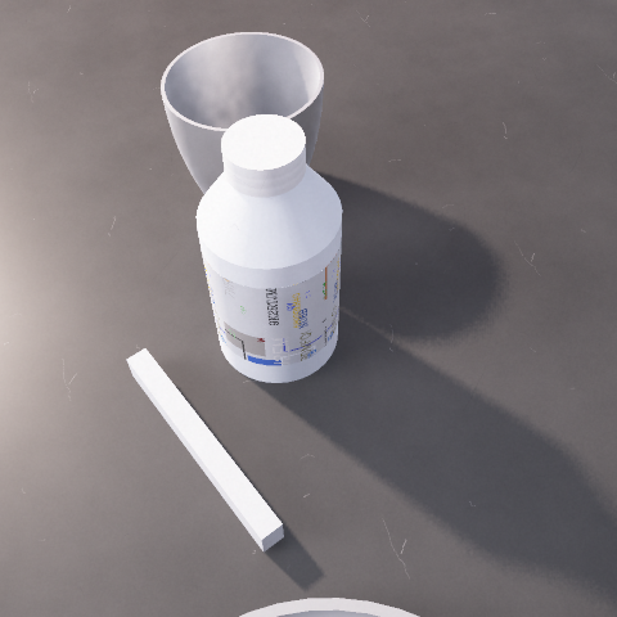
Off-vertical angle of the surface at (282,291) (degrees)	1°
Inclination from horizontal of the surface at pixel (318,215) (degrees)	56°
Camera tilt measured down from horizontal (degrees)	53°
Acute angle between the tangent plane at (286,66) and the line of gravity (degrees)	4°
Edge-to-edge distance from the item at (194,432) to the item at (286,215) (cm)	3.0 cm
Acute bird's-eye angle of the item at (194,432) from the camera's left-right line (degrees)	51°
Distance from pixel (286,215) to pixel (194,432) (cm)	10.3 cm
